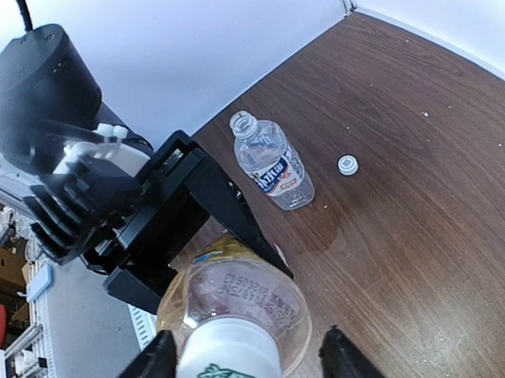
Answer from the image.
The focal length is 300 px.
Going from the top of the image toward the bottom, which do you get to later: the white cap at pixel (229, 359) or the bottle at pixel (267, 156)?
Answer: the white cap
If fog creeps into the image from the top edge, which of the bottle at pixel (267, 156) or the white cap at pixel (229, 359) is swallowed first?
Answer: the bottle
